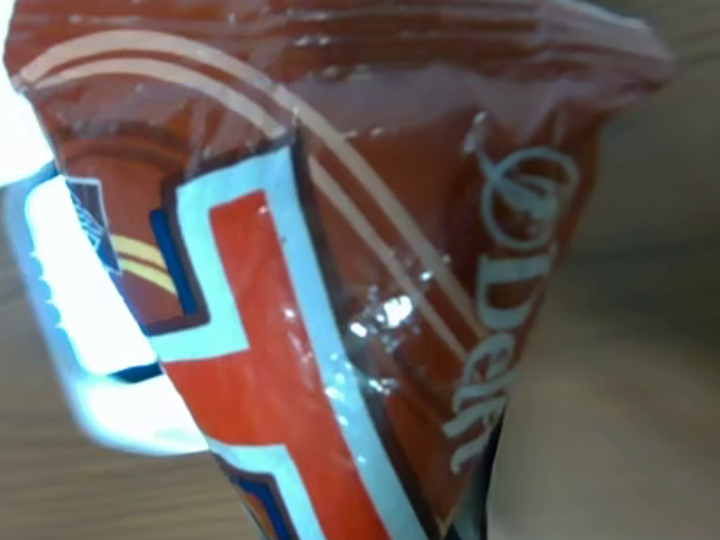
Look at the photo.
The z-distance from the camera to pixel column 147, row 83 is 2.7 in.
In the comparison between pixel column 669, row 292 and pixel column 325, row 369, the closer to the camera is pixel column 325, row 369.
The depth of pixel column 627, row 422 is 8.1 in.
